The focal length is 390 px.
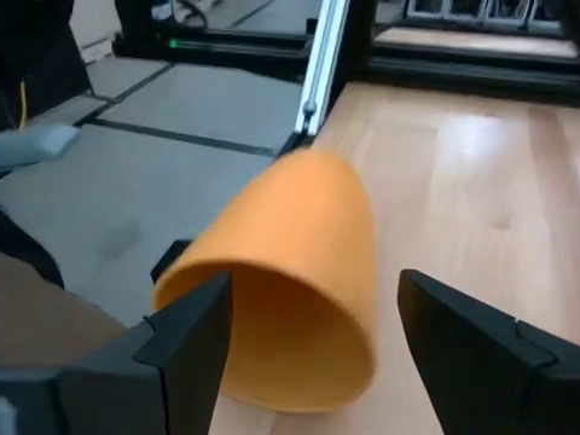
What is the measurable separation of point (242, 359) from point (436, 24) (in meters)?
0.516

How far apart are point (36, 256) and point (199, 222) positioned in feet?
2.794

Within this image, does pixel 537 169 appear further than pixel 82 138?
No

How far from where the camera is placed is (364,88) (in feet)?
1.241

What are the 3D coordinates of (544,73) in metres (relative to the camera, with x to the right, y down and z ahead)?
(0.228, -0.129, 0.354)

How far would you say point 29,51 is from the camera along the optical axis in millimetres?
448

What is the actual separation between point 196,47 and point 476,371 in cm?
44.4

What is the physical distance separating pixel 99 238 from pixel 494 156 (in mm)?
1393

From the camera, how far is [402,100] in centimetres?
35.7

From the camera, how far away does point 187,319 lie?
2.90 inches

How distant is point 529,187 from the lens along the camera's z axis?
0.259 m

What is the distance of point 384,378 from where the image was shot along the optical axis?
0.164 metres

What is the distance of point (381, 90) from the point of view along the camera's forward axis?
0.375m

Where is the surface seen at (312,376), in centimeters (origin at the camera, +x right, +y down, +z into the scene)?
(0.8, 6.0, 14.8)

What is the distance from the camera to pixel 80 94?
91.45 inches

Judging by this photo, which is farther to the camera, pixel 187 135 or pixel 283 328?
pixel 187 135

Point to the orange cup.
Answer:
(282,279)
